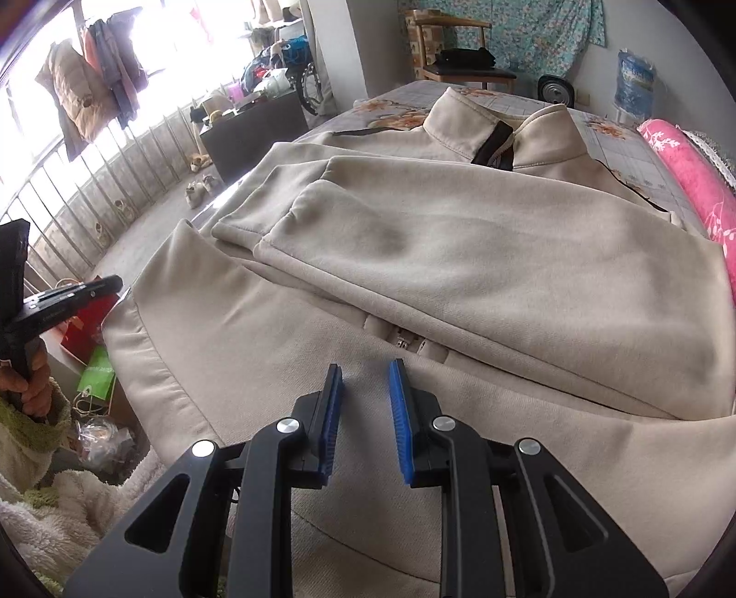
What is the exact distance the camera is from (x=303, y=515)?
97 mm

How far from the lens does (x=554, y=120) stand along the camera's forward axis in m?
0.182

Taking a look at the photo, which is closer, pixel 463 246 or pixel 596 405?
pixel 596 405

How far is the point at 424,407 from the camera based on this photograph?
0.091m

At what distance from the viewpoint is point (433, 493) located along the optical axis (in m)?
0.094

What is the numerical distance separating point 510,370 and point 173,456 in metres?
0.181

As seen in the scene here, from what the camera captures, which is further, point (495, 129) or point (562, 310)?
point (495, 129)

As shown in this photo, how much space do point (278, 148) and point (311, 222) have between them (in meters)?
0.176

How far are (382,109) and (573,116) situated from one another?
1.261 feet

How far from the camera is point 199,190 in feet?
4.535

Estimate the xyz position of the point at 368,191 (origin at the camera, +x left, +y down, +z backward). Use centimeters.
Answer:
(-0.3, -9.1, -21.6)

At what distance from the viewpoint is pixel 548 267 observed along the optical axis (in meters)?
0.141

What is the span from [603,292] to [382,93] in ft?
6.084

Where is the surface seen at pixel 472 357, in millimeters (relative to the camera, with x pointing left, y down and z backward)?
(-49, 24, -120)

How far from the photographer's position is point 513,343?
11.1cm

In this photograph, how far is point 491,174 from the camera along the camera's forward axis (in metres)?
0.189

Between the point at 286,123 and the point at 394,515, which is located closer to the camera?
the point at 394,515

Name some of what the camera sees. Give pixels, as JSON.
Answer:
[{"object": "rolled quilt", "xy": [690, 183]}]
